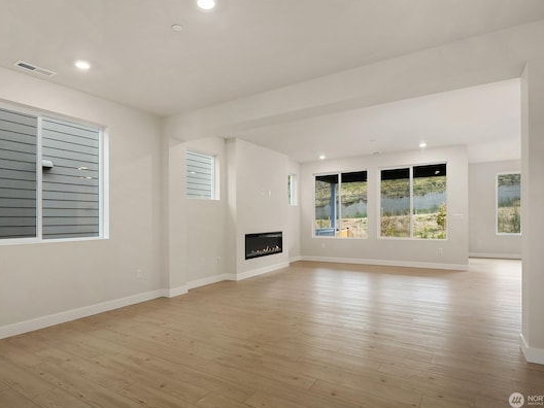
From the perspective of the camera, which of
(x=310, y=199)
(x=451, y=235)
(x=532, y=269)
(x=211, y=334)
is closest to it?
(x=532, y=269)

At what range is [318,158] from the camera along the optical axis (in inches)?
367

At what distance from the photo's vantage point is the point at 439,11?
9.03ft

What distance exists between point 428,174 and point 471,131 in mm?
2075

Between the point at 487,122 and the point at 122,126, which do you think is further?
the point at 487,122

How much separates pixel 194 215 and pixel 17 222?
286cm

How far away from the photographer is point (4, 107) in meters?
3.57

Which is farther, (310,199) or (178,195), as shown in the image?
(310,199)

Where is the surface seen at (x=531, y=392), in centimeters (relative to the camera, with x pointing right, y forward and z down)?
(183, 244, 134)

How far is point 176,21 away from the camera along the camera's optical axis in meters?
2.75

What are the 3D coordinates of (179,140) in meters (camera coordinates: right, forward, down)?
(-1.54, 5.41, -1.05)

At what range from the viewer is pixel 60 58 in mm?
3296

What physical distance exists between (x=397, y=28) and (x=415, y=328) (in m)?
3.11

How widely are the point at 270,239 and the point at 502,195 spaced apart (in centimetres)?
731

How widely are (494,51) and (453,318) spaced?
3004mm

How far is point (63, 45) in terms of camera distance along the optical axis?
3.07m

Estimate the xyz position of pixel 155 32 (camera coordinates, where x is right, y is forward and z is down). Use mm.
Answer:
(-1048, 2908, -1533)

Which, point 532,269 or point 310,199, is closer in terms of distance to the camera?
point 532,269

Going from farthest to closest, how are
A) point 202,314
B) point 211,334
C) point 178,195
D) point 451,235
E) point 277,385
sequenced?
point 451,235, point 178,195, point 202,314, point 211,334, point 277,385

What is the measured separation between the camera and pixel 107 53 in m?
3.23

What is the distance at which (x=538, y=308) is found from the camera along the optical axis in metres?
2.88

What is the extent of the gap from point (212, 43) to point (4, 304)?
3.48 meters

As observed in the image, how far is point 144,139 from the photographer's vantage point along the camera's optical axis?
200 inches
